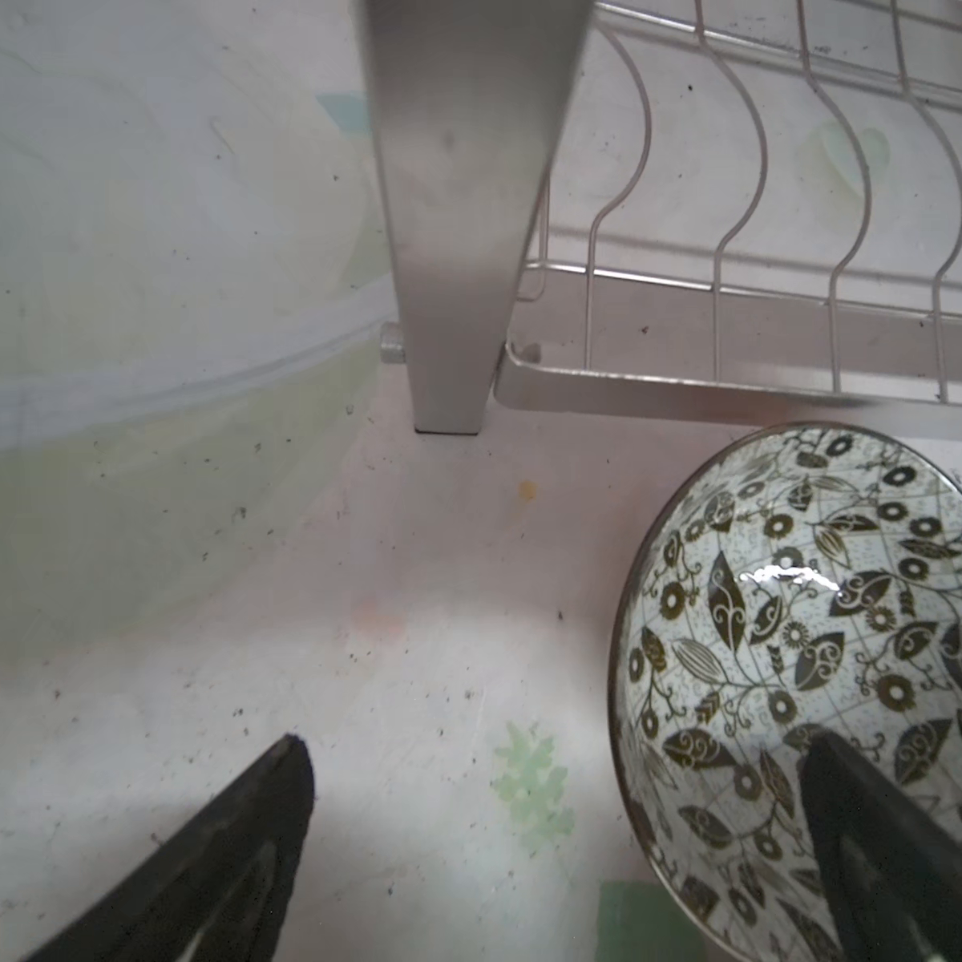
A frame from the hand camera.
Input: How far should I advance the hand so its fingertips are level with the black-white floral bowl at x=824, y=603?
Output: 3 in
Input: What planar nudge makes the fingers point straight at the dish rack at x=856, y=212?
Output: right 5 in and up 3 in
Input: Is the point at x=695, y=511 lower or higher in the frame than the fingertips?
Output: higher
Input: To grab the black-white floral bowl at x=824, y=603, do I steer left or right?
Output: right
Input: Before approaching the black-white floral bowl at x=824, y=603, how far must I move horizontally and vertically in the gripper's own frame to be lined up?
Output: right 3 in and down 1 in
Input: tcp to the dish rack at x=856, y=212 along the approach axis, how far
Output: 7 in
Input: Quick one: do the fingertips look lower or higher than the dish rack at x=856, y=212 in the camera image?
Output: lower
